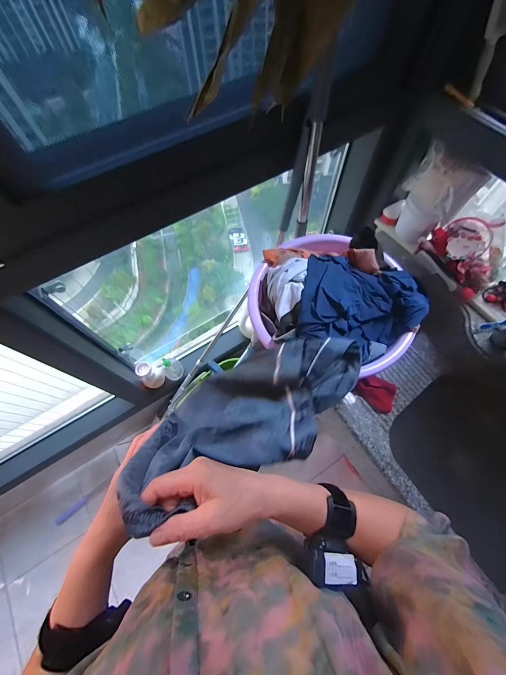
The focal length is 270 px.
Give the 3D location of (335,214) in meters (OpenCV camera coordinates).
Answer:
(0.318, -0.471, 1.032)

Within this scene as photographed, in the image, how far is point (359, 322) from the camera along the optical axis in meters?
0.609

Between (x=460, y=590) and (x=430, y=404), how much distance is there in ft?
2.889

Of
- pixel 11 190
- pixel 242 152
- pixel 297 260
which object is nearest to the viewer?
pixel 11 190

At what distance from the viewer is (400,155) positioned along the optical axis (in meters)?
0.778

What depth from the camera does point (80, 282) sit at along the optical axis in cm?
83.4

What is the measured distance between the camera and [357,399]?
72.5 centimetres

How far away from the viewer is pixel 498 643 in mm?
177

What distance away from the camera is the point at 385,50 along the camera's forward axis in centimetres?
55.9

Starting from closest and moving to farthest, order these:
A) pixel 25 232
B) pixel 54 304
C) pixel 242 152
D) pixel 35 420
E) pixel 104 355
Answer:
1. pixel 25 232
2. pixel 242 152
3. pixel 54 304
4. pixel 104 355
5. pixel 35 420

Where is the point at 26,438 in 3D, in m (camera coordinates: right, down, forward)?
(-1.111, 0.493, 1.315)

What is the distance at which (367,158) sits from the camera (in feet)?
2.656

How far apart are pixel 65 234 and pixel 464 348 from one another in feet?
3.391

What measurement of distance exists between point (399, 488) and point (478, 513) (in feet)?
1.403

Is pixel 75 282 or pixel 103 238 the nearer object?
pixel 103 238

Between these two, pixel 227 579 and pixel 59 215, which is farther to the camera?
pixel 59 215

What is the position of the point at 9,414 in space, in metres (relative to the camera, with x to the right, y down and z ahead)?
(-1.055, 0.331, 1.164)

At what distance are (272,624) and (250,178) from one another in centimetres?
66.7

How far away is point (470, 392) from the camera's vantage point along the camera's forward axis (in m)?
0.885

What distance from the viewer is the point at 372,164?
0.816m

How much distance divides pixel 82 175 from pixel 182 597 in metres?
0.578

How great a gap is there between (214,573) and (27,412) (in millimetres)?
1344
